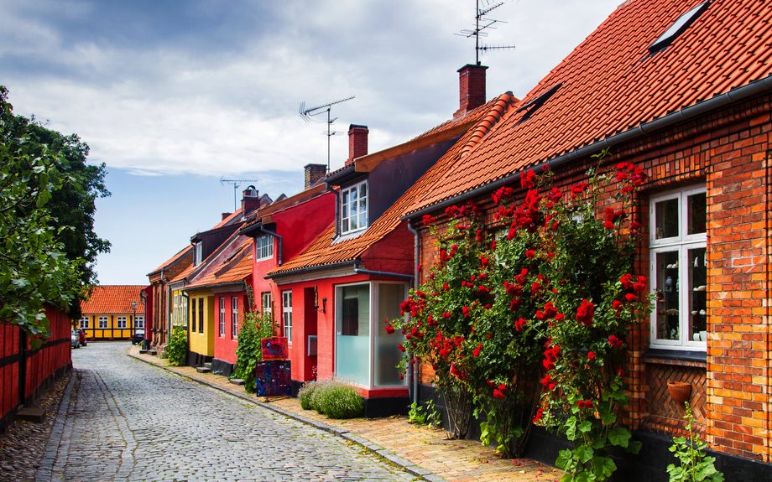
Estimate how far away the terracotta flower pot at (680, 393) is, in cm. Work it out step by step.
Opposite edges: (667, 389), (691, 389)
Physical span ≈ 22.5 cm
Span in pixels = 691 - 667 = 24 px
Focal length ≈ 660 px
Distance from the camera = focal length * physical span / span in pixels = 660 * 22.5 / 24 = 618.8 cm
